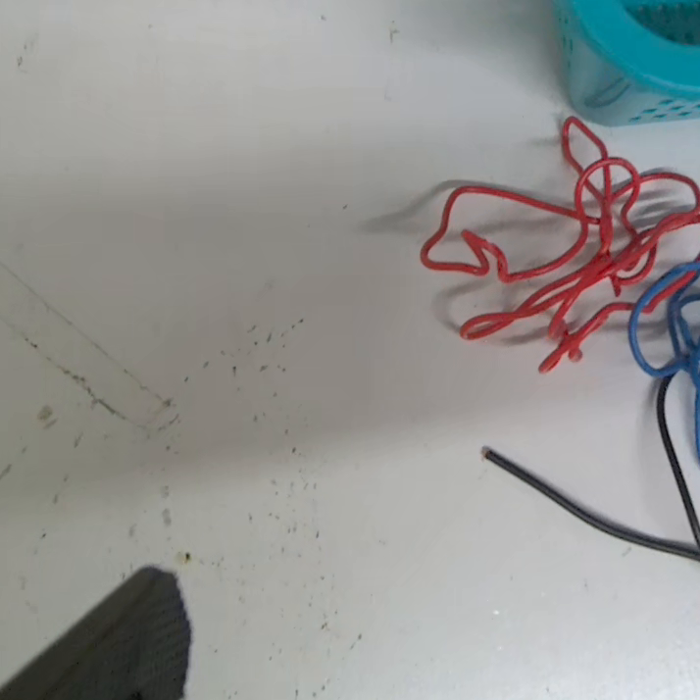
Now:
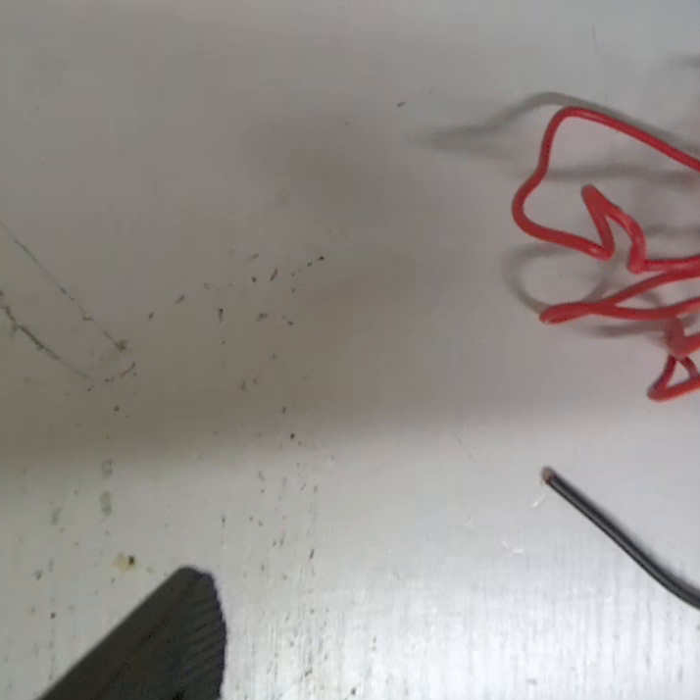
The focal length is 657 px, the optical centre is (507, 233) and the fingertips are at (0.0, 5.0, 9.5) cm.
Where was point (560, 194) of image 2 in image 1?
[455, 244]
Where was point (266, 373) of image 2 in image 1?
[270, 407]
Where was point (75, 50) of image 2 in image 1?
[122, 211]
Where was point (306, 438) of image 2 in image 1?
[304, 450]
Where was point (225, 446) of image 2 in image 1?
[246, 464]
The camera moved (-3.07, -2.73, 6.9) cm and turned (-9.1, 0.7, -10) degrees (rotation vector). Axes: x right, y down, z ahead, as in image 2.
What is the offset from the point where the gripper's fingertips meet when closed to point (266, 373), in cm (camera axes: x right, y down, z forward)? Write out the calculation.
Match in image 1: (270, 407)
Lens distortion: small
With the camera's turn undone = (270, 407) rotated by (9.1, -0.7, 10) degrees = (249, 257)
Parallax in y = 257 − 373 = -116 px
Pixels from centre = 257 − 233 = 24 px
Depth = (focal length × move down − pixels from centre × move ahead) ÷ parallax = (657 × (-2.73) − 24 × 6.9) ÷ (-116) = (-1793.61 − 165.6) ÷ (-116) = -1959.21 ÷ (-116) = 16.9 cm
Right of the camera ≈ -6.2 cm
Down from the camera ≈ 3.4 cm
From the fingertips = (right, down, depth) − fingertips = (-6.2, 3.4, 16.9) − (0.0, 5.0, 9.5) = (-6.2, -1.6, 7.4) cm
Between the fingers? no
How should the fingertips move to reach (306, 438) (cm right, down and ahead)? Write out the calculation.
Match in image 1: (304, 450)
Lens distortion: small
With the camera's turn undone = (304, 450) rotated by (9.1, -0.7, 10) degrees = (278, 303)
Parallax in y = 303 − 438 = -135 px
Pixels from centre = 303 − 233 = 70 px
Depth = (focal length × move down − pixels from centre × move ahead) ÷ parallax = (657 × (-2.73) − 70 × 6.9) ÷ (-135) = (-1793.61 − 483) ÷ (-135) = -2276.61 ÷ (-135) = 16.9 cm
Right of the camera ≈ -5.2 cm
Down from the camera ≈ 4.9 cm
From the fingertips = (right, down, depth) − fingertips = (-5.2, 4.9, 16.9) − (0.0, 5.0, 9.5) = (-5.2, -0.1, 7.4) cm
Between the fingers? no
